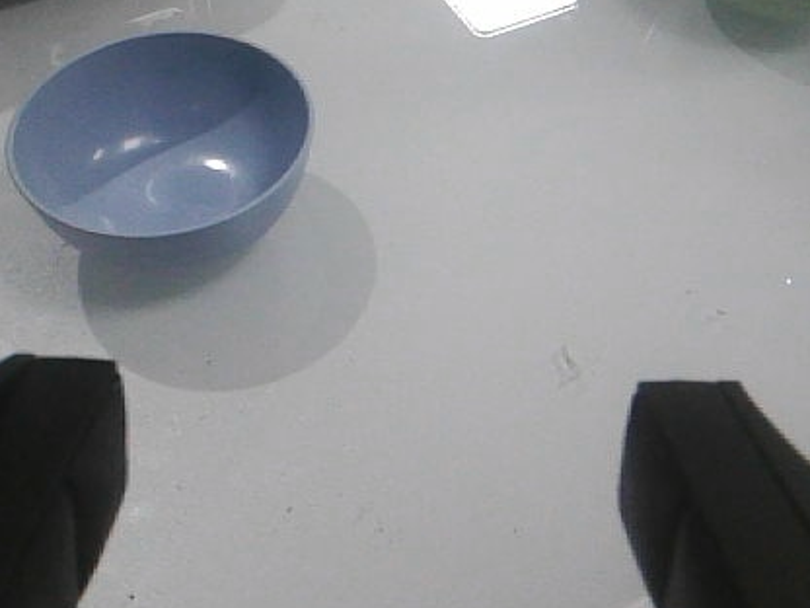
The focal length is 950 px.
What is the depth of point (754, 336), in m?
0.421
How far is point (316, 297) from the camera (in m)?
0.436
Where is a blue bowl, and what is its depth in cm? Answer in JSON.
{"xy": [162, 149], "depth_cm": 48.4}
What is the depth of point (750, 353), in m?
0.416
